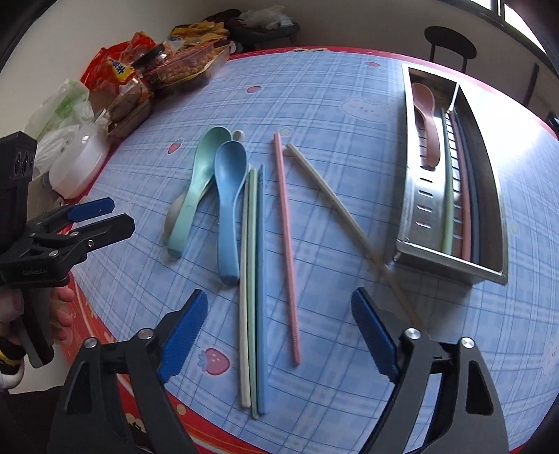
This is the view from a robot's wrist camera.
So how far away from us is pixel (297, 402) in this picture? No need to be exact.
Its depth is about 121 mm.
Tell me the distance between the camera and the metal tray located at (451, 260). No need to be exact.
Its depth is about 100 mm.
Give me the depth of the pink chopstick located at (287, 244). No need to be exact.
Somewhere near 172 mm.
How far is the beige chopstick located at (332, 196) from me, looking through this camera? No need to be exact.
The beige chopstick located at (332, 196) sits about 177 mm away.
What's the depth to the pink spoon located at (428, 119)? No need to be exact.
It's about 171 mm away.
